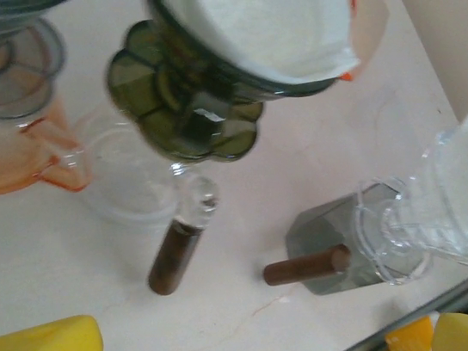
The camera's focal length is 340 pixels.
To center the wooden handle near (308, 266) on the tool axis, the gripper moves 3.4 centimetres to the right and 8.2 centimetres down.
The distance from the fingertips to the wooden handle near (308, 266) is 16.9 centimetres.
